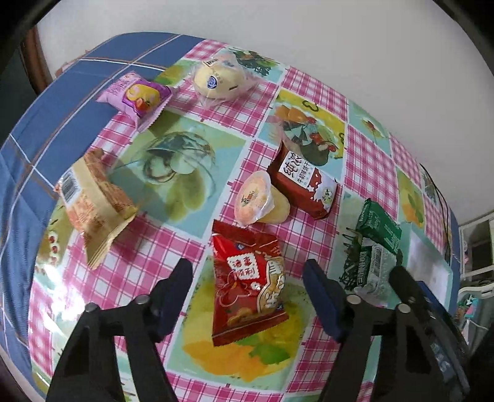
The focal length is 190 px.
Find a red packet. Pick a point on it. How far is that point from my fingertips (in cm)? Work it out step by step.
Where the fingertips would meet: pixel (245, 262), depth ≈ 13.1 cm
Red packet: pixel (249, 271), depth ≈ 11.5 cm
Ahead = object depth - fingertip depth = 11.5 - 13.1 = -1.6 cm
Right of the fingertips ≈ 0.2 cm
Down from the fingertips ≈ 0.2 cm
Distance = sqrt(ahead^2 + right^2 + down^2) = sqrt((-1.6)^2 + 0.2^2 + 0.2^2) = 1.6 cm
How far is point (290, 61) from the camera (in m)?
0.263
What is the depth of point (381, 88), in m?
0.237
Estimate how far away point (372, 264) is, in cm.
16.5
